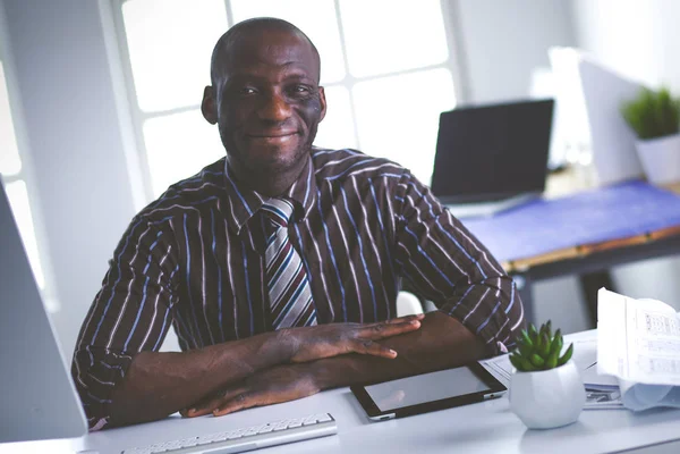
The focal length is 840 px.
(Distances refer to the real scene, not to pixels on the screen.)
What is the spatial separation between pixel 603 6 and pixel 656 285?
120cm

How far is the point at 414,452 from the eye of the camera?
100cm

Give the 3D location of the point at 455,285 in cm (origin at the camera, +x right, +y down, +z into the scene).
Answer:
(22, 11, 162)

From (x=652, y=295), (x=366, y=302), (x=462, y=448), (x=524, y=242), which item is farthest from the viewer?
(x=652, y=295)

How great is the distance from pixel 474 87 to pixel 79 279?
6.71 ft

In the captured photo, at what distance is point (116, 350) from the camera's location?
146 centimetres

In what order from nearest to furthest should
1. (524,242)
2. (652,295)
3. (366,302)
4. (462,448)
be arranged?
(462,448)
(366,302)
(524,242)
(652,295)

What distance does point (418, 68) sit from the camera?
4082 mm

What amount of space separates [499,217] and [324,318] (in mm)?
1382

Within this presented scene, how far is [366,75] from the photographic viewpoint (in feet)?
13.4

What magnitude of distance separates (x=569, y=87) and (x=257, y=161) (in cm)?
212

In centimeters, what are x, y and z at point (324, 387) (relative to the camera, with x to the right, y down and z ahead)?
(-2, 26, 136)

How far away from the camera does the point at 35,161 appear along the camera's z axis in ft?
12.7

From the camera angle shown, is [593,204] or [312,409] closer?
[312,409]

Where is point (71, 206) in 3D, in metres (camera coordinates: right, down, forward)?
(-1.24, -0.10, 3.89)

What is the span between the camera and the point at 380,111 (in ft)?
13.5

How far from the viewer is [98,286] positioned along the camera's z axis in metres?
3.94

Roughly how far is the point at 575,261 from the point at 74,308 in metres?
2.48

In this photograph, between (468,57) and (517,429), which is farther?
(468,57)

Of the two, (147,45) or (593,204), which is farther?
(147,45)

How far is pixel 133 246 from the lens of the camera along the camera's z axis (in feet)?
5.32

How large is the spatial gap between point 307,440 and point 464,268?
1.95 ft

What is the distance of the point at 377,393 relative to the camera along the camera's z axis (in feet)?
4.17
